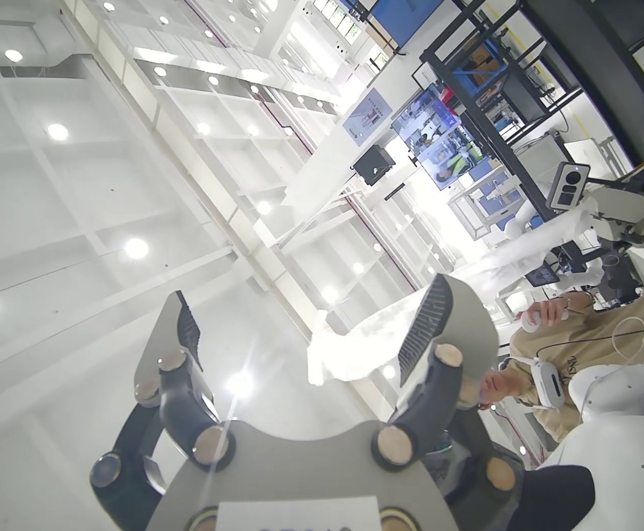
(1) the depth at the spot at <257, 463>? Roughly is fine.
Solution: 2 in
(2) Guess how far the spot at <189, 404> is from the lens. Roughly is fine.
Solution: 3 in
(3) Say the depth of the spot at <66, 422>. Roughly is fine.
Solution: 76 in
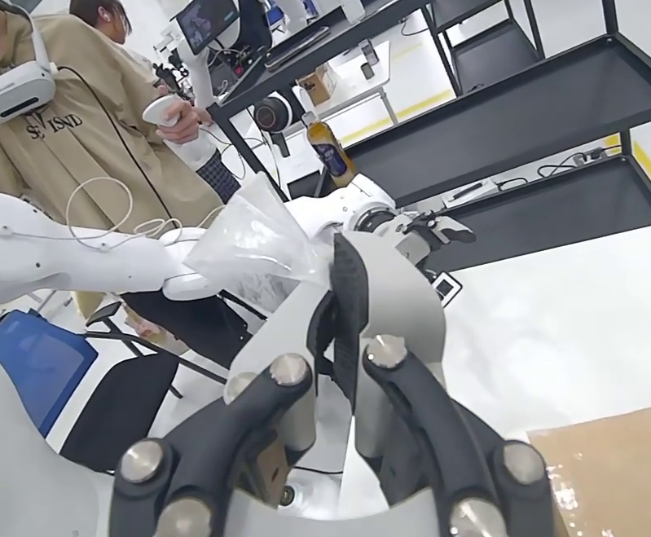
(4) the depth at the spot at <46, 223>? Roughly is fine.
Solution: 19 in
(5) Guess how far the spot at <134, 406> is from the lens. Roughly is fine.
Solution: 49 in
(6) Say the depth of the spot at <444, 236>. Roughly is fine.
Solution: 17 in
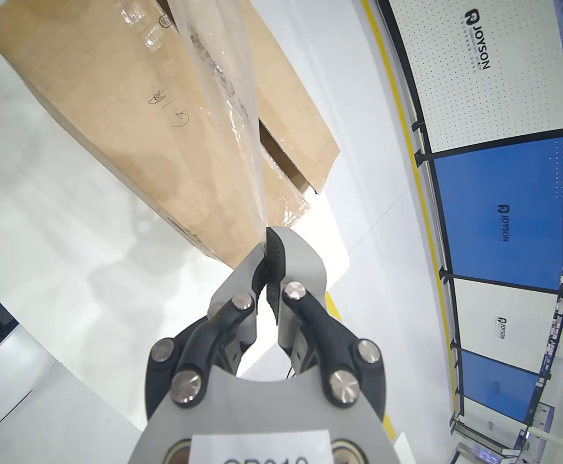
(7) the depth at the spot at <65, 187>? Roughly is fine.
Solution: 11 in
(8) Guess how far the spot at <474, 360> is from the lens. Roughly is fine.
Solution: 113 in
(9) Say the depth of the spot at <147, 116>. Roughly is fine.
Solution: 7 in
